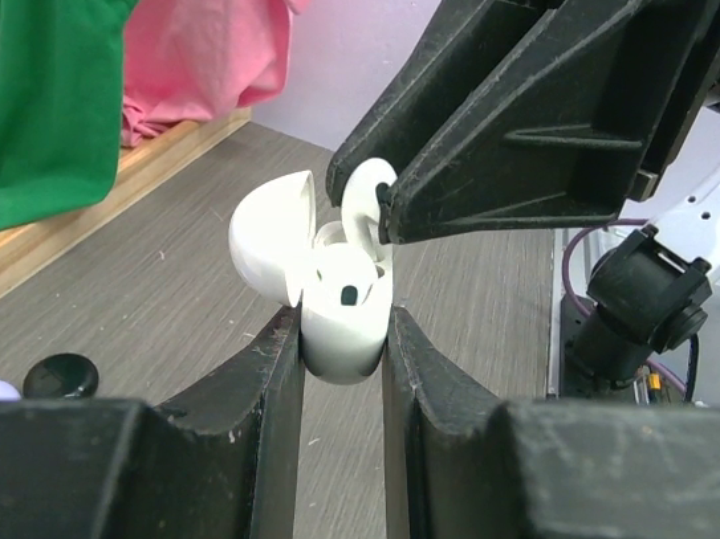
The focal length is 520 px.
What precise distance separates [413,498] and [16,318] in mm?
452

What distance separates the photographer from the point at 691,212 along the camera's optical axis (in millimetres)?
417

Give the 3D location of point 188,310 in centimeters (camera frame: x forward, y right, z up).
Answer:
(46.6, -15.5, -3.7)

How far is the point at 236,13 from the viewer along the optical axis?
1.764 ft

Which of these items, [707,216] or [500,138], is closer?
[500,138]

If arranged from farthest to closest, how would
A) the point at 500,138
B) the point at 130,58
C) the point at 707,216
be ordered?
the point at 130,58 > the point at 707,216 > the point at 500,138

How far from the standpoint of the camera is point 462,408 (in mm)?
77

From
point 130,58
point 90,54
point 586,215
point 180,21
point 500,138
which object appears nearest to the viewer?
point 500,138

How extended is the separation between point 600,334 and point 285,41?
46.2 centimetres

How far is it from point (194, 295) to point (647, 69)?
425mm

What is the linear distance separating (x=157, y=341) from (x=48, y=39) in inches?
9.79

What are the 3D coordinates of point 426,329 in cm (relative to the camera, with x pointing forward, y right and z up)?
(51.7, 6.5, -5.9)

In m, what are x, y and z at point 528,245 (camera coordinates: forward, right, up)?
(0.680, 0.219, 0.031)

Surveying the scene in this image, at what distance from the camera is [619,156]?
144 millimetres

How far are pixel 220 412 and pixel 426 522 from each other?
0.031m

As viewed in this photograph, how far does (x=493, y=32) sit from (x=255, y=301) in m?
0.393

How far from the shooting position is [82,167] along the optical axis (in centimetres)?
45.5

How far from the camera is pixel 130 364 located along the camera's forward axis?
0.409 meters

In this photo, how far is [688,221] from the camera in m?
0.417

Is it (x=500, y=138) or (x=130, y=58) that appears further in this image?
(x=130, y=58)

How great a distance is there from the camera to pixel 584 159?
0.486ft

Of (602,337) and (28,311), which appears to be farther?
(602,337)

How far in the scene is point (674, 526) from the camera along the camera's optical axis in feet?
0.101
